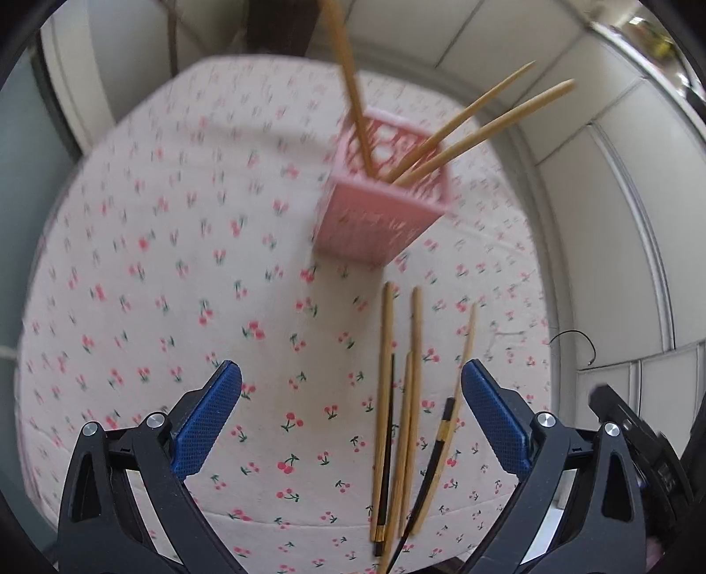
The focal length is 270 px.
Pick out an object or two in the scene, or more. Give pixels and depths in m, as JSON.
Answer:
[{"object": "pink perforated holder", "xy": [379, 220], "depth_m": 0.170}, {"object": "cherry-print tablecloth", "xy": [154, 264], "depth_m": 0.180}]

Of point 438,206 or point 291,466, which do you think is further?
point 291,466

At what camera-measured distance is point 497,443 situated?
0.228 feet

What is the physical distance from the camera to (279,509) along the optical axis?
155 millimetres

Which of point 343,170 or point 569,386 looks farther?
point 569,386

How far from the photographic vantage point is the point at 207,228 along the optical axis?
0.666 ft

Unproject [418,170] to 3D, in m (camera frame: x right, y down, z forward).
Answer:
(0.044, -0.080, 0.168)

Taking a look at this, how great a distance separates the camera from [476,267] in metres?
0.276

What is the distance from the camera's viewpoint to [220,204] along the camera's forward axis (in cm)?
21.2

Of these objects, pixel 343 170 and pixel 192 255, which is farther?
pixel 192 255

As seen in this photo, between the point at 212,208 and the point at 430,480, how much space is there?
30.9 centimetres

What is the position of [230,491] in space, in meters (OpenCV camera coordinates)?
(-0.093, 0.154, 0.149)

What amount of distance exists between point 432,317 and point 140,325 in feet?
0.822

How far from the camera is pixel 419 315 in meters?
0.236

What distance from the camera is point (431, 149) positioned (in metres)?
0.171

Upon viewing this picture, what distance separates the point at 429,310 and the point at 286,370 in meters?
0.136

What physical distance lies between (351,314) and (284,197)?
4.75 inches

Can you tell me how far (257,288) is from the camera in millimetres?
203
